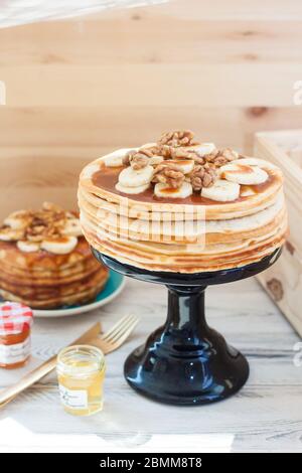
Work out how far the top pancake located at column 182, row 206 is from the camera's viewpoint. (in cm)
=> about 96.7 centimeters
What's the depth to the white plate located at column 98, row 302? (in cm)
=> about 119.4 centimeters
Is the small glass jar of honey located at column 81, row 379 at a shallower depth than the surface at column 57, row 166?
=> yes
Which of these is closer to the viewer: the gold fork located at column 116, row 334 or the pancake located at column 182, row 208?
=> the pancake
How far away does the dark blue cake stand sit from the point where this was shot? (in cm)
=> about 107.1 centimeters
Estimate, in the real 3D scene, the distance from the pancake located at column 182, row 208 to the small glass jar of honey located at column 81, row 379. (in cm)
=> about 18.5 centimeters
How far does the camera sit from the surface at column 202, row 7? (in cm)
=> about 124.7 centimeters
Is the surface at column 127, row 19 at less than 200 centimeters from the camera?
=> yes
